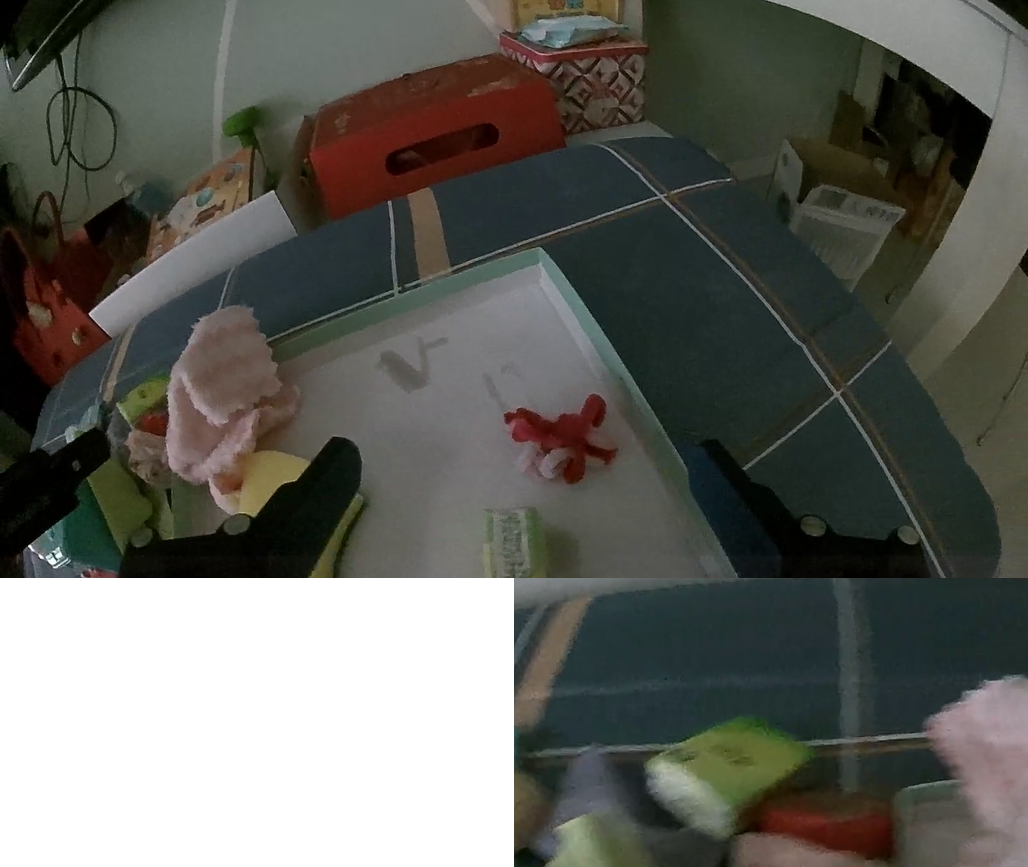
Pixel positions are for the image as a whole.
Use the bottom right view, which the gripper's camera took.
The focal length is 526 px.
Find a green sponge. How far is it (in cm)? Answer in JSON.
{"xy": [729, 771], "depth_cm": 22.3}
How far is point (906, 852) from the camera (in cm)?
21.8
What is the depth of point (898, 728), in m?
0.273
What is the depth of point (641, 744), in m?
0.281
